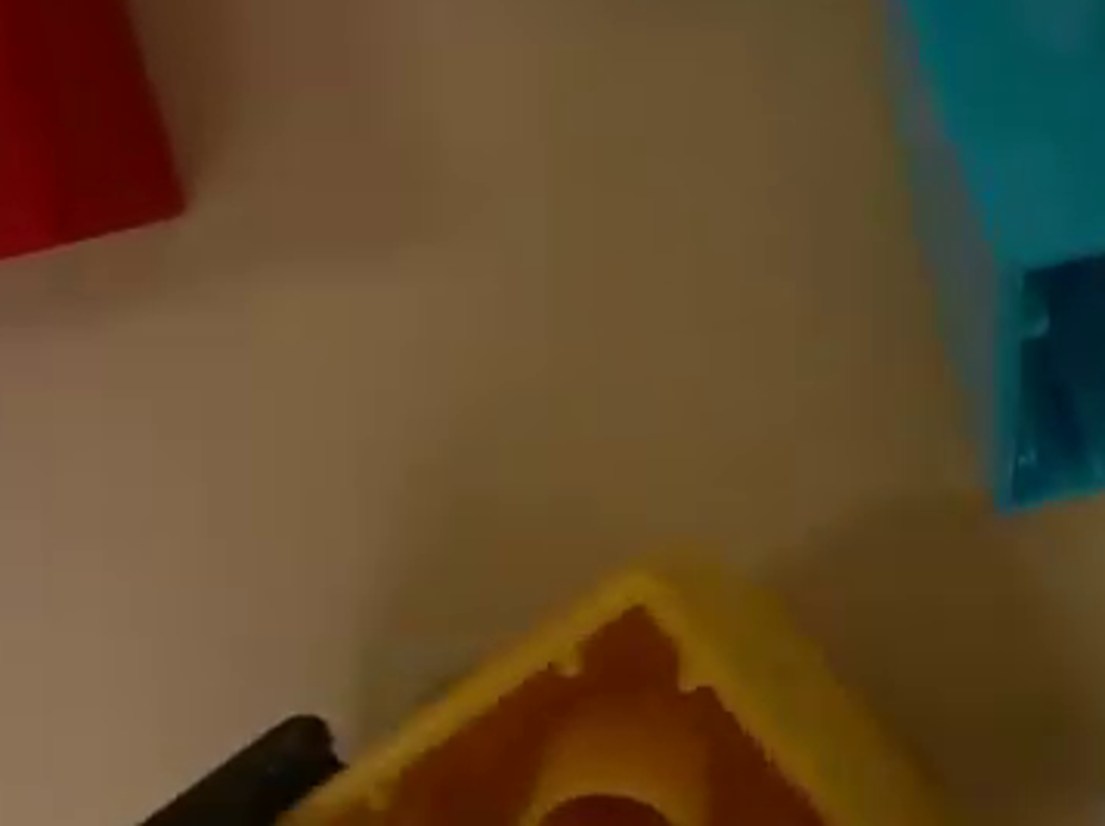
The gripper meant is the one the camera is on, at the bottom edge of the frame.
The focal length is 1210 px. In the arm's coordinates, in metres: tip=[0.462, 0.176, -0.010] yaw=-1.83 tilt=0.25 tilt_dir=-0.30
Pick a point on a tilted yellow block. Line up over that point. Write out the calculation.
Tilted yellow block: pixel (775, 821)
Spot straight below the gripper: (729, 790)
Offset right in the picture ≈ 0.002 m
Offset up in the picture ≈ 0.003 m
Picture right, in the arm's axes = (cos(yaw), sin(yaw)) = (cos(-1.83), sin(-1.83)) = (-0.256, -0.967)
Picture up, in the arm's axes = (-sin(yaw), cos(yaw)) = (0.967, -0.256)
Move = offset right × picture right + offset up × picture up = 0.002 × (-0.256, -0.967) + 0.003 × (0.967, -0.256) = (0.002, -0.003) m
New position = tip + move = (0.462, 0.176) + (0.002, -0.003) = (0.464, 0.173) m
Length of the move = √(0.002² + (-0.003)²) = 0.004 m
Lined up before the move (within 0.02 m)? 0.004 < 0.02, so yes
